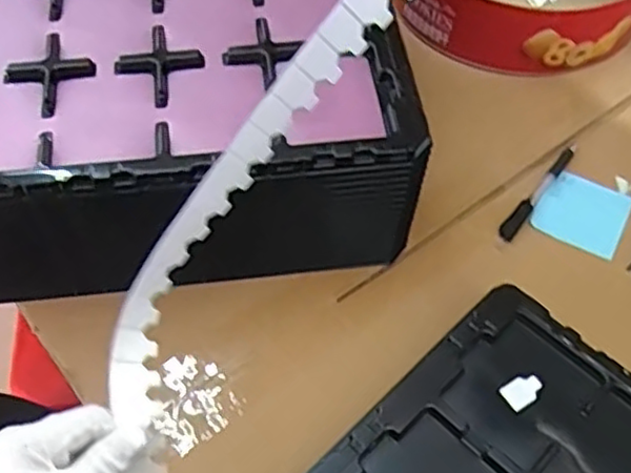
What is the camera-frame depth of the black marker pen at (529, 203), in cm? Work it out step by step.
Edge pixels: (575, 146), (501, 238)
Real size across the view ≈ 10.7 cm
Size in pixels = √((575 − 501)² + (238 − 146)²) = 118 px
Focal length ≈ 710 px
Depth = focal length × real size / size in pixels = 710 × 10.7 / 118 = 64.4 cm
